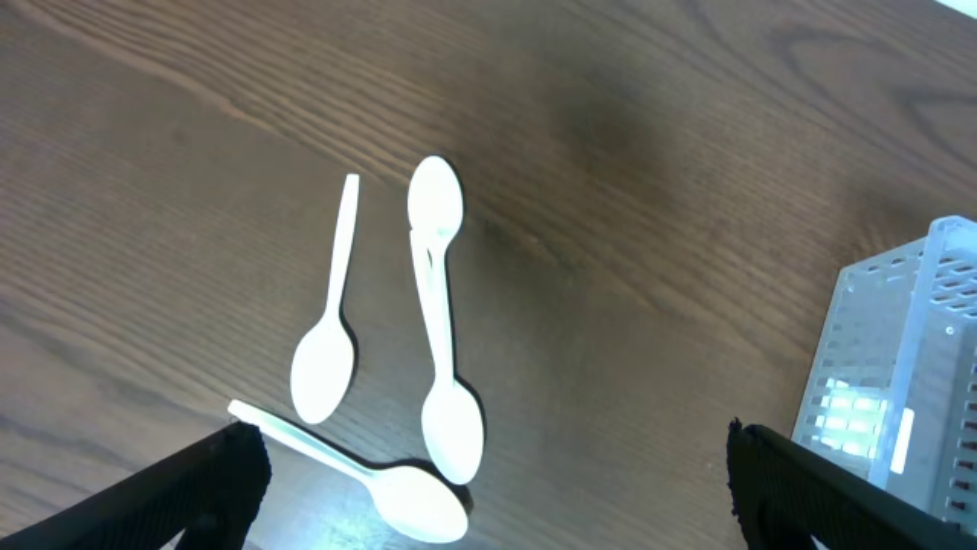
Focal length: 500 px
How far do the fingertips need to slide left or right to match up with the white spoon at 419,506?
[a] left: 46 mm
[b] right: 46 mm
[a] left: 46 mm
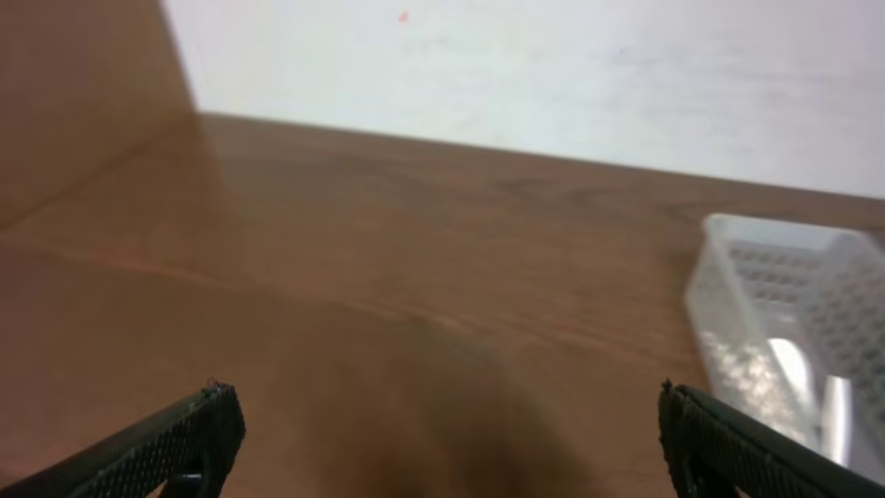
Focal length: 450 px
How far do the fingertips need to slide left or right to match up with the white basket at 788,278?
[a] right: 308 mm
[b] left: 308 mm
[a] right: 308 mm
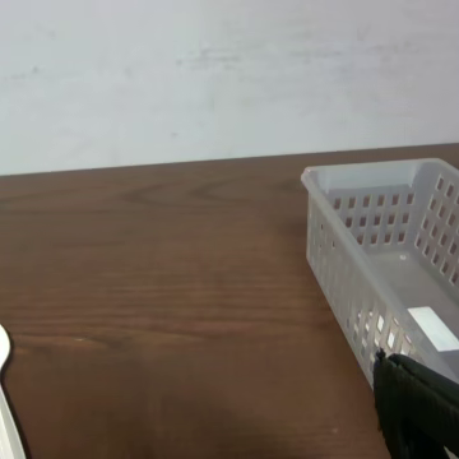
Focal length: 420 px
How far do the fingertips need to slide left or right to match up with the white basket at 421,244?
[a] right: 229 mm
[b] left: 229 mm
[a] right: 229 mm
